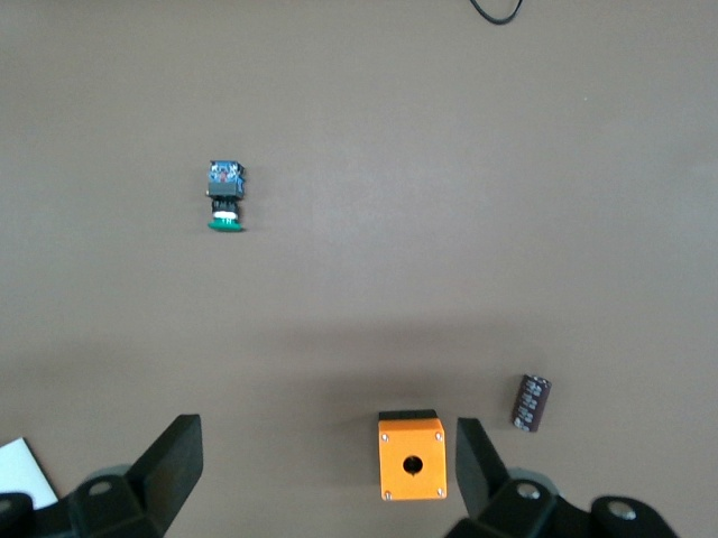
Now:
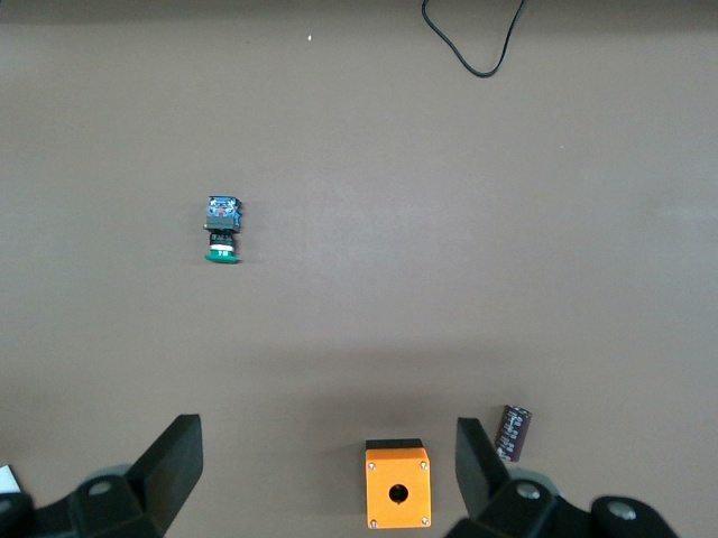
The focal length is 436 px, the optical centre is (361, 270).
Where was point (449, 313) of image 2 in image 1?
[464, 279]
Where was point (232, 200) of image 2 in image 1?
[234, 164]
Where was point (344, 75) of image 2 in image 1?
[349, 27]
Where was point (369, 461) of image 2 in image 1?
[382, 432]
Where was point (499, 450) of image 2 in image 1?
[517, 421]
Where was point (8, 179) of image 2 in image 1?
[3, 149]
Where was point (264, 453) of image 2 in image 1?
[275, 425]
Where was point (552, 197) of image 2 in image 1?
[574, 154]
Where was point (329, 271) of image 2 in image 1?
[337, 238]
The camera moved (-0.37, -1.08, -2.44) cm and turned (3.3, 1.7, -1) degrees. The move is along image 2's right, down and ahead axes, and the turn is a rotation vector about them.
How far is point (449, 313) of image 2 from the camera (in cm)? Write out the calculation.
Match in image 1: (464, 279)
Lens distortion: small
Corrected for the turn = (464, 279) rotated by (-3.3, -1.7, 1) degrees = (450, 306)
Shift in y = 306 - 313 = -7 px, too small to triangulate
Estimated depth: about 55.2 cm
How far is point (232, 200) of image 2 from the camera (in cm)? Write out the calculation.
Match in image 1: (234, 164)
Lens distortion: small
Corrected for the turn = (234, 164) rotated by (-3.3, -1.7, 1) degrees = (223, 187)
Shift in y = 187 - 200 = -13 px
Pixels from centre = 187 - 270 = -83 px
Depth = (focal length * move down - pixels from centre * move ahead) / shift = (436 * (-1.08) - (-83) * (-2.44)) / (-13) = (-470.88 - 202.52) / (-13) = -673.4 / (-13) = 51.8 cm
